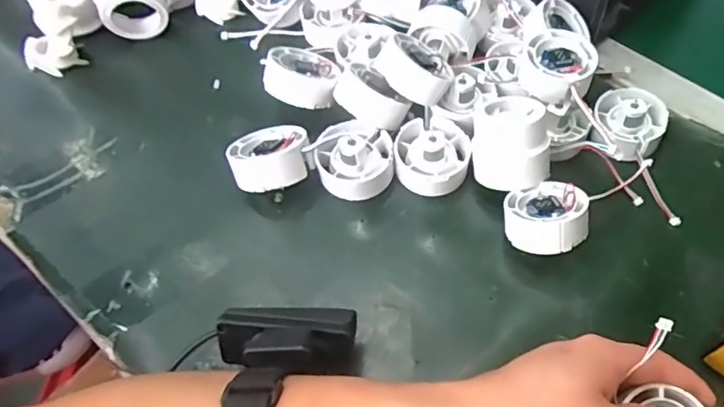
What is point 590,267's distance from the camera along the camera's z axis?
345mm

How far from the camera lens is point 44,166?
44.1cm

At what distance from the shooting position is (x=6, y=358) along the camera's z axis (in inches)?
33.79

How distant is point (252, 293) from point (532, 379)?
20.0cm

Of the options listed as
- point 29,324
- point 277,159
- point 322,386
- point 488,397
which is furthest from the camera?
point 29,324

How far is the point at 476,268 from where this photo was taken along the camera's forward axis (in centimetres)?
35.6

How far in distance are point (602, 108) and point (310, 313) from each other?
0.893ft

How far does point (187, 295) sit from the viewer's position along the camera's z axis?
0.376 meters

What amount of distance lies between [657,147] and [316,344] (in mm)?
290

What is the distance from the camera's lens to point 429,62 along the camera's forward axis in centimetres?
40.9

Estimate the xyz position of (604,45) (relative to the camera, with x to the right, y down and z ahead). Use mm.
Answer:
(215, -139, 464)

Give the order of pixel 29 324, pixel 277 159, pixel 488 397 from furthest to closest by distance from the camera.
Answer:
pixel 29 324 > pixel 277 159 > pixel 488 397

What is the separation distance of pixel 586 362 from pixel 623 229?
16.0 centimetres

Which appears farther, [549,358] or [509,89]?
[509,89]

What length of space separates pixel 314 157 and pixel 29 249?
0.621 ft

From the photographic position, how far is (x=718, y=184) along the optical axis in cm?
37.3

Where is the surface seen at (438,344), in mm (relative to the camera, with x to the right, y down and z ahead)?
(48, 86, 325)

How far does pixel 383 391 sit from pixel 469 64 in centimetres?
27.6

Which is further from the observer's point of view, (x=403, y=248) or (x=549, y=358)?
(x=403, y=248)

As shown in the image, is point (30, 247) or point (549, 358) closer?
point (549, 358)

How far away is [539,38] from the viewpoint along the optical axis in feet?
1.329

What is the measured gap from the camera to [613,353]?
0.805ft

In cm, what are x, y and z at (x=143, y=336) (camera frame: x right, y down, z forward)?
(-13.3, 8.4, 36.1)
